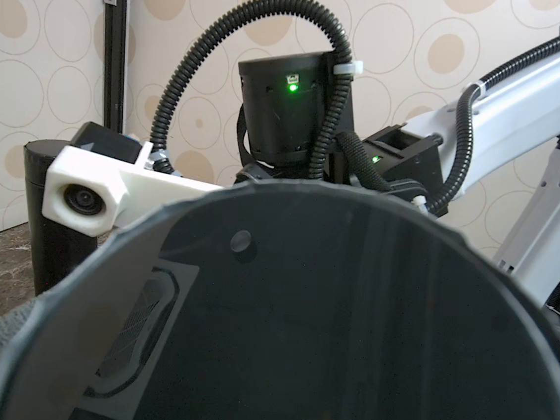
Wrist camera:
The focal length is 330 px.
### distance camera the spot at <127, 215>
Answer in a sentence.
Its depth is about 17.5 centimeters.

### Distance between the spot at <85, 41> and the spot at <167, 20> please
Answer in a sentence.
They're about 16.7 centimeters apart.

### So how far away from us is the spot at <167, 20> in this picture? Tell me briefly.
About 70.7 centimeters.

### The spot at <154, 21> is how far from the spot at <127, 215>? Tell me briefly.
Close to 67.8 centimeters.

